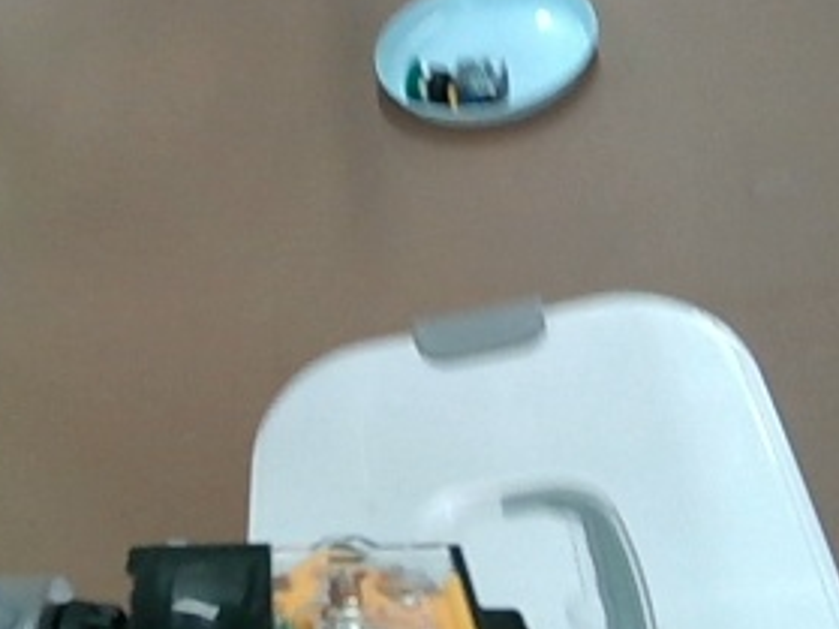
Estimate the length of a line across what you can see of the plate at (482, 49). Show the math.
True span ≈ 18.2 cm
Edges: (376, 71), (598, 27)
Span in pixels = √((598 - 376)² + (71 - 27)²) = 226 px
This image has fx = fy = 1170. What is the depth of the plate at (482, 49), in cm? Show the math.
Depth = focal length · true span / span in pixels = 1170 · 18.2 / 226 = 94.2 cm
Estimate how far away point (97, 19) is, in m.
1.204
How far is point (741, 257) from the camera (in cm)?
76.0
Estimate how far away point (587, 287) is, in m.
0.776
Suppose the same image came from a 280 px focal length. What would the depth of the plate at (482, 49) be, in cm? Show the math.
Depth = focal length · true span / span in pixels = 280 · 18.2 / 226 = 22.5 cm
